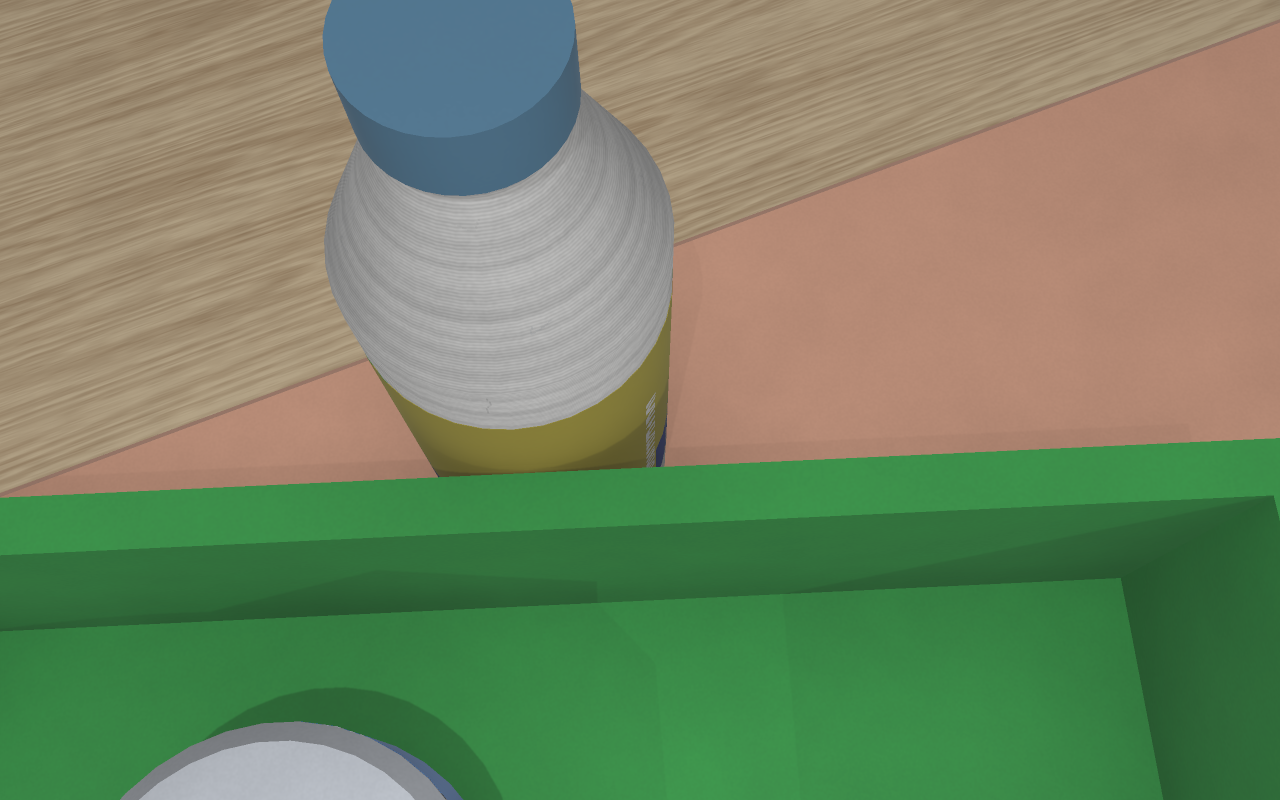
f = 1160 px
- How distant is the bottle at (498, 239) from the spot at pixel (1037, 37)?
Options: 1.205 m | 2.217 m | 4.078 m
- 1.205 m
- depth of the bottle at (498, 239)
Options: 0.074 m | 0.036 m | 0.155 m | 0.017 m
- 0.155 m
- Determine the distance from the spot at pixel (555, 423) to the spot at pixel (800, 593).
Options: 0.039 m | 0.107 m | 0.065 m
- 0.107 m
- Tell me how far into the scene the spot at pixel (555, 423) sits, measured from the camera.
Options: 0.088 m | 0.191 m
- 0.191 m
- I need the actual distance from the spot at pixel (557, 396) to the spot at pixel (1013, 625), not the on-screen one.
Options: 0.145 m | 0.286 m | 1.107 m | 0.562 m
- 0.145 m
- What's the depth to the spot at pixel (611, 704)?
Options: 0.266 m | 0.062 m | 0.164 m | 0.101 m
- 0.266 m
- Which would the camera see as farther away: the spot at pixel (557, 396) or the spot at pixel (800, 593)?
Options: the spot at pixel (800, 593) | the spot at pixel (557, 396)
- the spot at pixel (800, 593)
